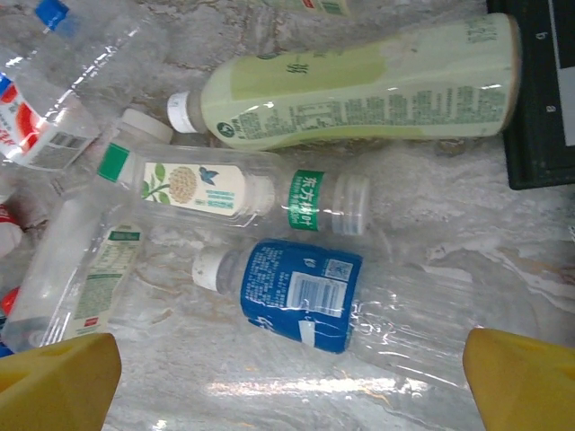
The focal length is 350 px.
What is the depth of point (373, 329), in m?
0.253
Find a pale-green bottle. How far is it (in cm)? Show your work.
Position in the image: (359, 86)
Edges: (205, 125), (520, 69)
Span in the image = √((520 − 205)² + (125 − 69)²) = 320 px
Physical span ≈ 18.2 cm
Distance from the camera = focal length × physical span / span in the image = 350 × 18.2 / 320 = 19.9 cm
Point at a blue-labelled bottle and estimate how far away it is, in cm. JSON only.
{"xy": [301, 292], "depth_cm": 20.4}
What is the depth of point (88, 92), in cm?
27.4
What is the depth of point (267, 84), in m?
0.211
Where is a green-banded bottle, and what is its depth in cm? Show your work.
Position in the image: (234, 193)
Edges: (137, 183), (369, 205)
Span in the image = √((369 − 137)² + (205 − 183)²) = 233 px
Physical span ≈ 16.0 cm
Distance from the camera = focal length × physical span / span in the image = 350 × 16.0 / 233 = 24.0 cm
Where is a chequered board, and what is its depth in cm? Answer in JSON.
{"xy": [539, 90], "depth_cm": 18.7}
